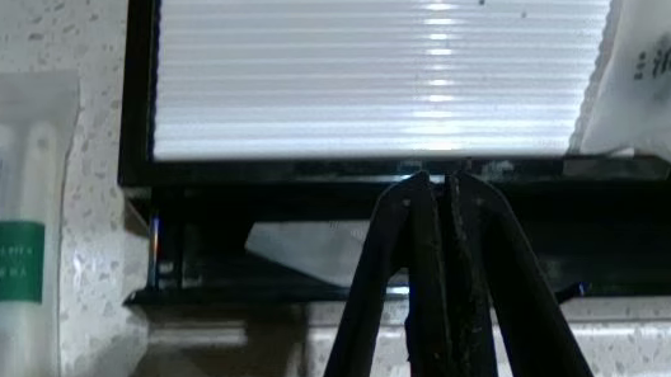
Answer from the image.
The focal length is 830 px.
I want to know how far the box at pixel x=145, y=90 is from the camera. Reply in plain English. -> The range from the camera to the box at pixel x=145, y=90 is 0.238m.
Report the point-to-point distance between the spot at pixel x=29, y=363 and the spot at pixel x=378, y=43. Reply in plain English. -> A straight line from the spot at pixel x=29, y=363 to the spot at pixel x=378, y=43 would be 0.149m long.
Let me check the distance from the spot at pixel x=74, y=41 to the box at pixel x=145, y=90. Reply in plain English. -> As the crow flies, the spot at pixel x=74, y=41 to the box at pixel x=145, y=90 is 0.096m.
Along the viewing direction, how far away is the spot at pixel x=244, y=321? Reply in plain English. -> The spot at pixel x=244, y=321 is at a depth of 0.283m.
For this image, is the spot at pixel x=102, y=15 less than 0.5m away from the camera? True or false? -> true
Who is nearer to the camera, the spot at pixel x=324, y=142 or the spot at pixel x=12, y=4? Reply in plain English. -> Of the spot at pixel x=12, y=4 and the spot at pixel x=324, y=142, the one nearer the lens is the spot at pixel x=324, y=142.
Which lies at a shorter distance from the camera: the spot at pixel x=74, y=41 or the spot at pixel x=29, y=363? Reply in plain English. -> Depth-wise, of the spot at pixel x=74, y=41 and the spot at pixel x=29, y=363, the nearer is the spot at pixel x=29, y=363.
